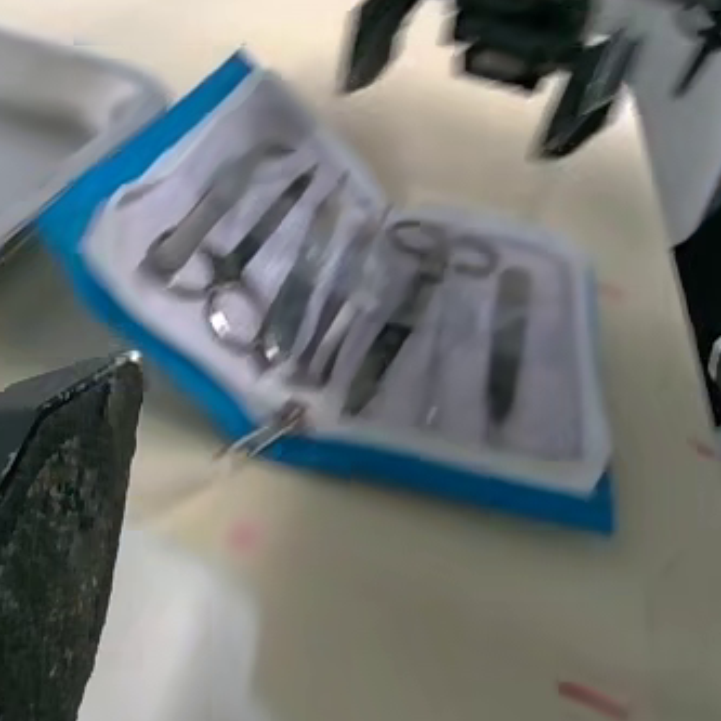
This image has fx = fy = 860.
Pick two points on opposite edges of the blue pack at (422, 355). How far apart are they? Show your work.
Actual span ≈ 16.9 cm
Opposite edges: (96, 167), (606, 461)
Span in the image = √((606 − 96)² + (461 − 167)²) = 589 px
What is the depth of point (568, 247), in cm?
37.4
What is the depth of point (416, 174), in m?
0.412
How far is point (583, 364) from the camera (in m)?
0.298
